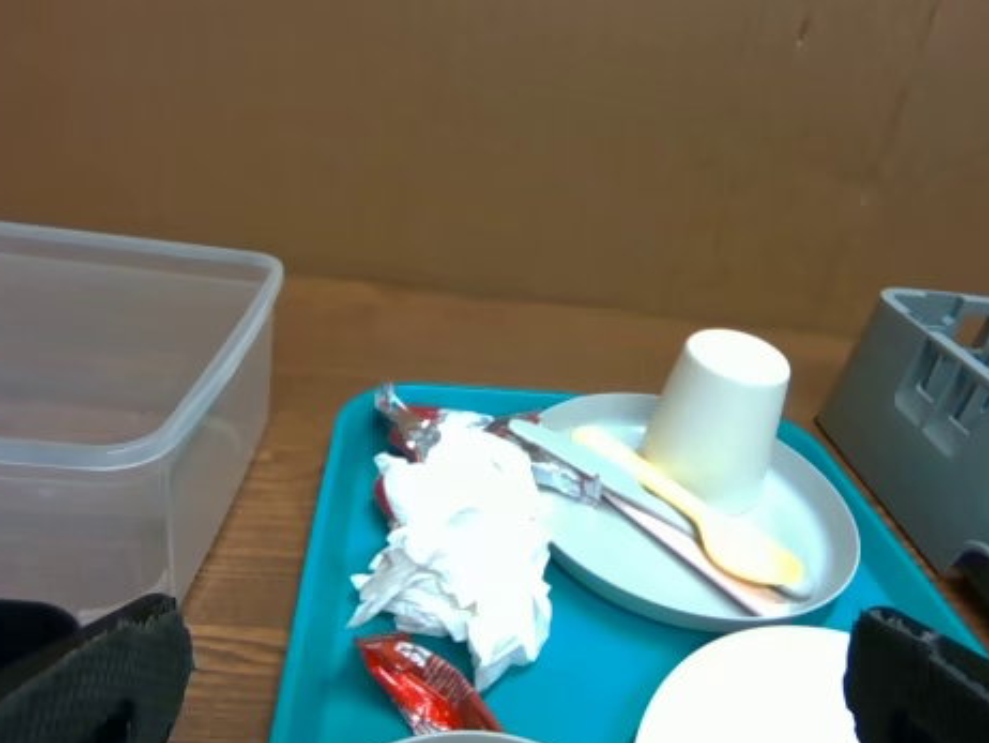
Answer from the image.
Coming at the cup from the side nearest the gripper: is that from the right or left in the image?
Left
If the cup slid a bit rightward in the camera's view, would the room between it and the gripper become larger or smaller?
Larger
